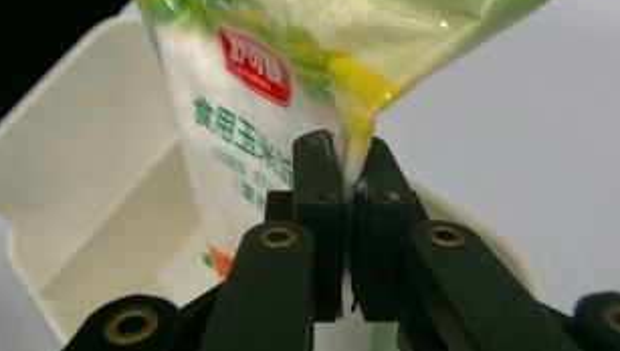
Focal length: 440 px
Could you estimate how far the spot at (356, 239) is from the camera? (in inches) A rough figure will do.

3 inches

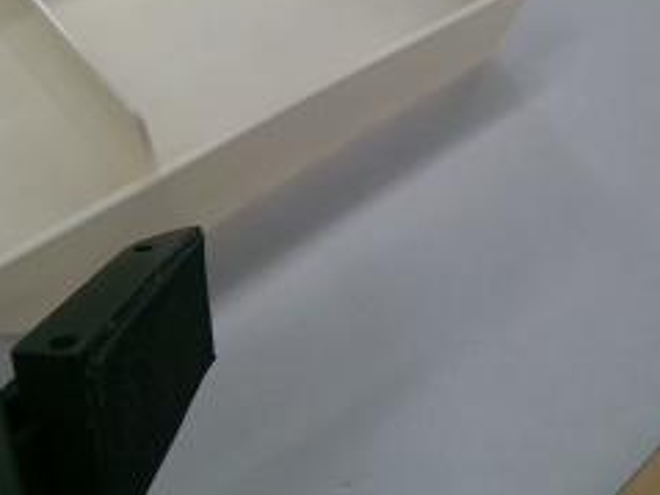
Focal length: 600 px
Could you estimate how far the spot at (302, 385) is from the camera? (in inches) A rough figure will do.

7 inches

